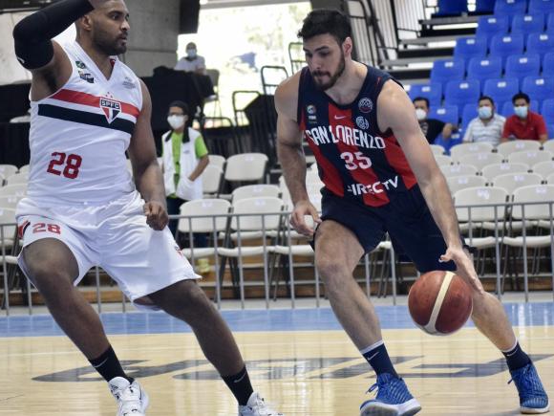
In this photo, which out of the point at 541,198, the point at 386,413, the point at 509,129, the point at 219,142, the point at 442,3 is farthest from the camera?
the point at 442,3

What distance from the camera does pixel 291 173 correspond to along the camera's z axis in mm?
5606

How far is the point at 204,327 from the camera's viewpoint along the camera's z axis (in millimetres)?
5116

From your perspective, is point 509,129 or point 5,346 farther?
point 509,129

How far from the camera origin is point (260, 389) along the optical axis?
6262 millimetres

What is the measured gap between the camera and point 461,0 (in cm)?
2298

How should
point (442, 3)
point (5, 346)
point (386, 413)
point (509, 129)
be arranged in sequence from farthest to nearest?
1. point (442, 3)
2. point (509, 129)
3. point (5, 346)
4. point (386, 413)

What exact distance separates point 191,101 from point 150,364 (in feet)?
35.5

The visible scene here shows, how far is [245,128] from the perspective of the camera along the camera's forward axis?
19046mm

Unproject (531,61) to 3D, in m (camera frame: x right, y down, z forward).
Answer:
(4.02, -2.31, 18.54)

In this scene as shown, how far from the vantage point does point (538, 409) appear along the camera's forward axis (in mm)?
5081

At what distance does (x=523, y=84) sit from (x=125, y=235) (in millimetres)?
13548

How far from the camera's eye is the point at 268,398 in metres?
5.91

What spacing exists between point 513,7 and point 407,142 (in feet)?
54.2

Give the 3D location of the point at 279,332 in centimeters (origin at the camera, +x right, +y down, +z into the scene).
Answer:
(2, 100, 946)

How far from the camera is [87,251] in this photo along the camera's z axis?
5119mm

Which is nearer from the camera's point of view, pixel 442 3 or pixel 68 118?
pixel 68 118

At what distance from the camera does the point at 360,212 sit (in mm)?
5329

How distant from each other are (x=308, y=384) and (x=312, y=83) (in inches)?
72.8

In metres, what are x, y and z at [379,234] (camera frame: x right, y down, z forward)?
(0.47, 0.12, 5.41)

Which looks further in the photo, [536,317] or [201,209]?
[201,209]

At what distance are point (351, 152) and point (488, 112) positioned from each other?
10.4m

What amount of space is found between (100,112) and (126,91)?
0.18m
